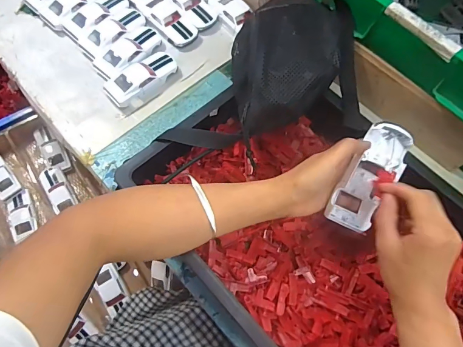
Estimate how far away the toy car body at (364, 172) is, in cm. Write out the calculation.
Endpoints: (400, 126), (343, 227)
Physical span ≈ 14.0 cm
Span in pixels = √((400 − 343)² + (227 − 126)²) = 116 px
Focal length ≈ 350 px
Depth = focal length × physical span / span in pixels = 350 × 14.0 / 116 = 42.2 cm
